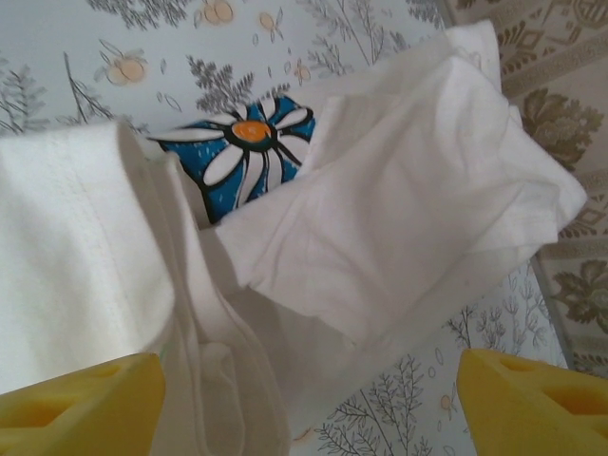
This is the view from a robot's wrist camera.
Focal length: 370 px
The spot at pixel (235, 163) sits 0.154 meters from the camera.
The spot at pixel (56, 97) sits 0.151 meters from the camera.
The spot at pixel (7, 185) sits 0.105 meters from the camera.
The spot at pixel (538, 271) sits 0.307 meters from the camera.
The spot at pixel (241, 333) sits 0.136 meters from the camera.
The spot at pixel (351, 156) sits 0.187 meters from the camera.
